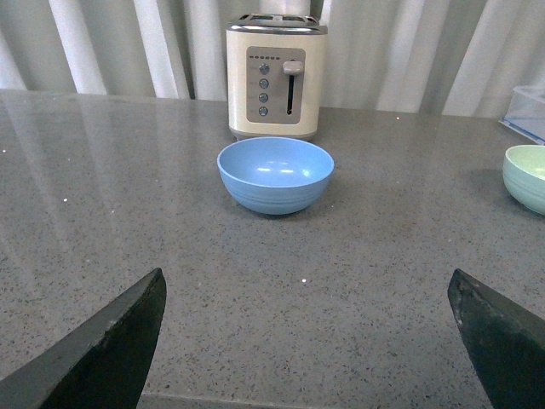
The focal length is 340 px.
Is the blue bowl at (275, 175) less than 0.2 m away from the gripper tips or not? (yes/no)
no

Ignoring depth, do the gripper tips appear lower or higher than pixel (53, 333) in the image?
higher

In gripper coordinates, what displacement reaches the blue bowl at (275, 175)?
0.004 m left, 0.122 m down, 0.348 m forward

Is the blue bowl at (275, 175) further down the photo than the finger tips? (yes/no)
no

